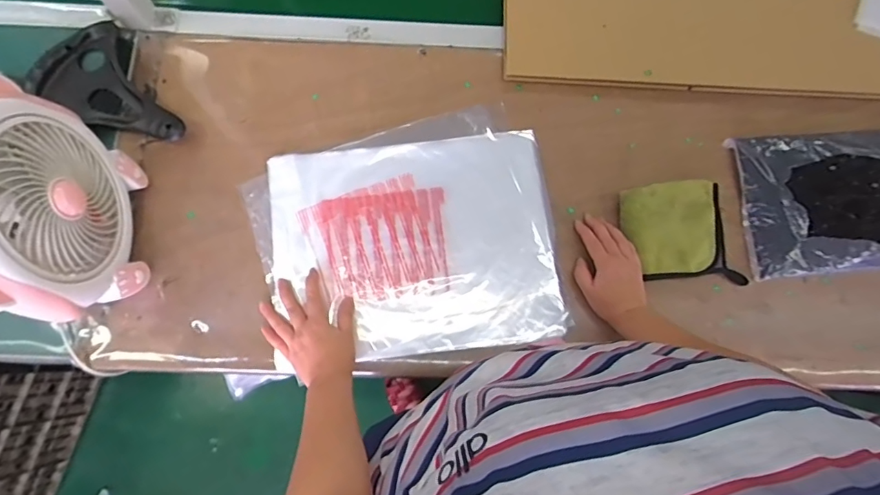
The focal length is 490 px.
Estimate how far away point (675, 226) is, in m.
0.683
